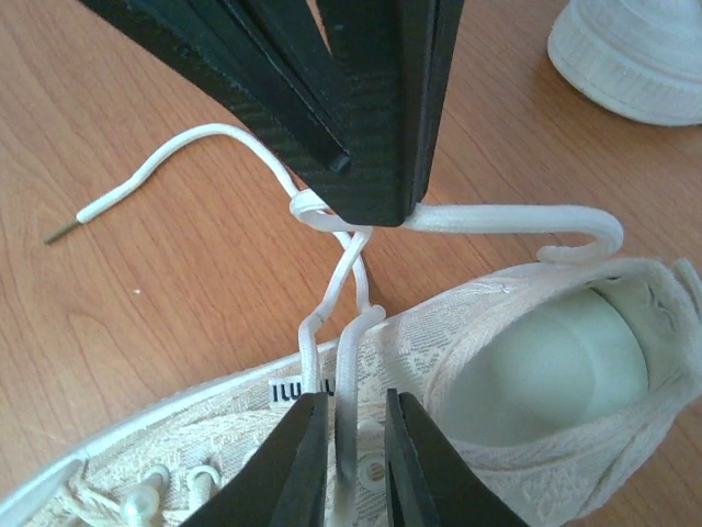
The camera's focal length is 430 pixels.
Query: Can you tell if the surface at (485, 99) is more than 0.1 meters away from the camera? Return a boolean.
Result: true
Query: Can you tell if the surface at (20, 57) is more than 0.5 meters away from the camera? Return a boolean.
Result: false
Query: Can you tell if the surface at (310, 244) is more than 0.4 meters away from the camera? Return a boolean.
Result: false
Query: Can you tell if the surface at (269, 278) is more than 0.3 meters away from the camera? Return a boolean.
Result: false
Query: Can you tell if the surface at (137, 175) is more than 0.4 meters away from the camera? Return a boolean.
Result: false
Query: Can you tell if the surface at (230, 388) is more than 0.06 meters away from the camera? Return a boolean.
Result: true
